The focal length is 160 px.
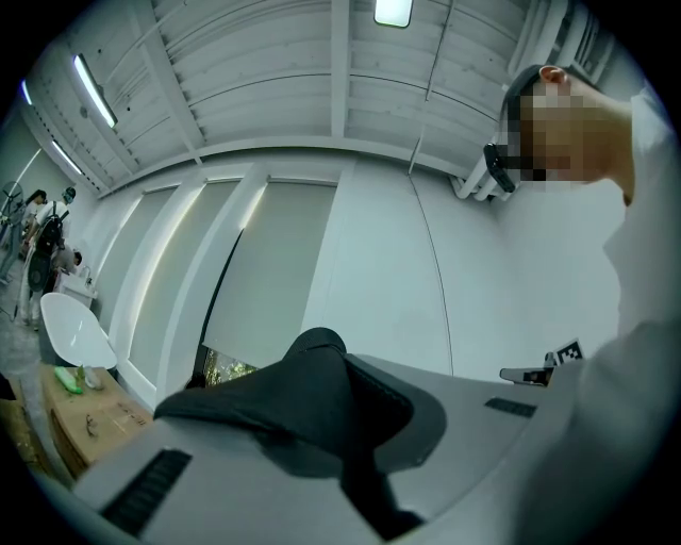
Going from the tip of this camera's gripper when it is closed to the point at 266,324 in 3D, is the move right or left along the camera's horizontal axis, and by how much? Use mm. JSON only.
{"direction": "left", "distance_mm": 476}

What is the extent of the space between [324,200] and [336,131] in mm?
609

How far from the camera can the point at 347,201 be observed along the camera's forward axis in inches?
43.09

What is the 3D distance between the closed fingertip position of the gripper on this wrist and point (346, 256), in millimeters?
831

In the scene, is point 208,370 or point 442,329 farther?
point 208,370

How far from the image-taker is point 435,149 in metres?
1.113

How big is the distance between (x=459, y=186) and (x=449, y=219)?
1.432ft

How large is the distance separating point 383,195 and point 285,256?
87.5cm

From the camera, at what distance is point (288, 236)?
121.0 cm

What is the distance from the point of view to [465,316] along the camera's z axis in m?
0.782

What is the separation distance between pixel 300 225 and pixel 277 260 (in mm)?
350

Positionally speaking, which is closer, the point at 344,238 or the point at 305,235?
the point at 344,238

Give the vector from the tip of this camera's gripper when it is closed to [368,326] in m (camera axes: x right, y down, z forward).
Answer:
(0.142, 0.207, 0.667)

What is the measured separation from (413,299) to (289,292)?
767mm

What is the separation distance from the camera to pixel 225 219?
3.361ft

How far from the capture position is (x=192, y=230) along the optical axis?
1.197m

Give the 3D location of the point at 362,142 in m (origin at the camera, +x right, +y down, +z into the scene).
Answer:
(0.198, -1.118, 1.117)

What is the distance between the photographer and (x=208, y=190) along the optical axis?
142.6cm

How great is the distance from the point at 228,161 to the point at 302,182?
930mm

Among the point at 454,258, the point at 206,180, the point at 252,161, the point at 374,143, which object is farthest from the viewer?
the point at 206,180

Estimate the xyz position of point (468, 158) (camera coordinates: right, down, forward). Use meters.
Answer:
(1.224, -1.101, 1.061)

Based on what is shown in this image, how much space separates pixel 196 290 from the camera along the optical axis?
856mm

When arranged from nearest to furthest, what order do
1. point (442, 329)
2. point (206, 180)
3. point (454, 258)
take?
point (442, 329), point (454, 258), point (206, 180)

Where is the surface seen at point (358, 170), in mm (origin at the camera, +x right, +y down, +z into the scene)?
(168, -911, 1256)

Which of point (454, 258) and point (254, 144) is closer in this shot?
point (454, 258)

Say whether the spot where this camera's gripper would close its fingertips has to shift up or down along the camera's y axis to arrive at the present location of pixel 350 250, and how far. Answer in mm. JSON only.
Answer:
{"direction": "up", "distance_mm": 195}

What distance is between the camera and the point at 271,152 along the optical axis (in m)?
1.364
